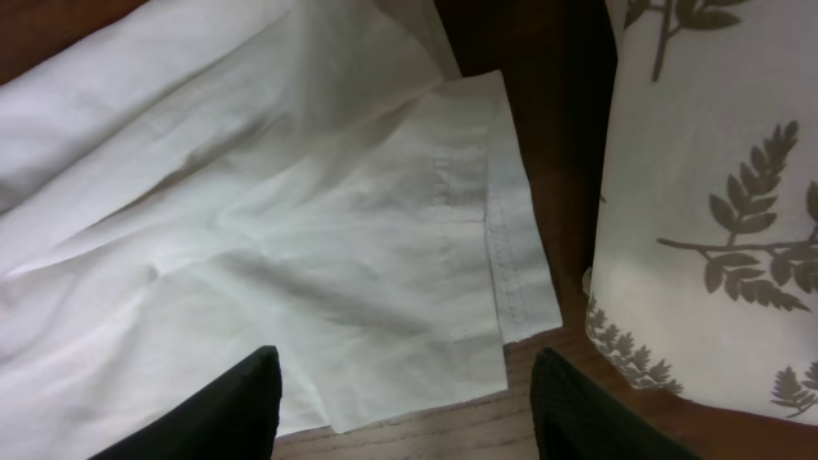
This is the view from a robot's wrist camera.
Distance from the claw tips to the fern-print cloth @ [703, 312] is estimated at 95 mm.
